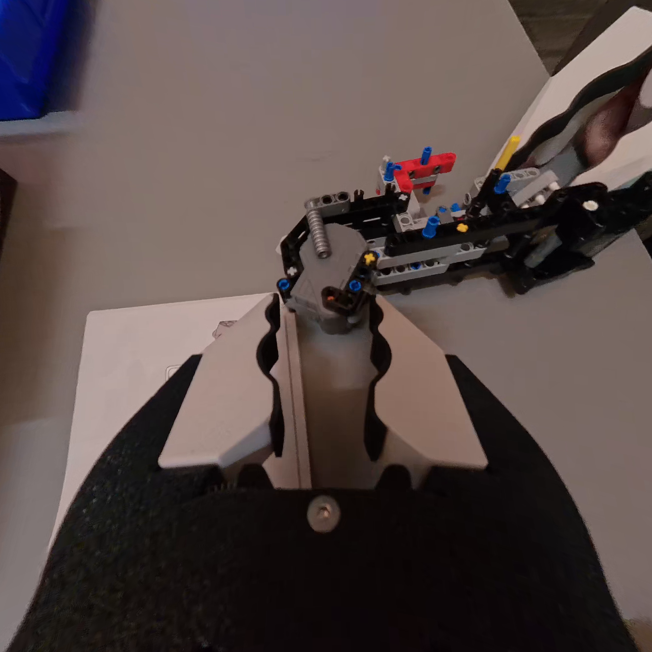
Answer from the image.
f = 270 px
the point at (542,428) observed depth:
6.1 inches
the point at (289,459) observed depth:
5.8 inches
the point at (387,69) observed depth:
9.5 inches
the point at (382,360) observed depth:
4.0 inches
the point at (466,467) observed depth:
2.4 inches
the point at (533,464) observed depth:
2.4 inches
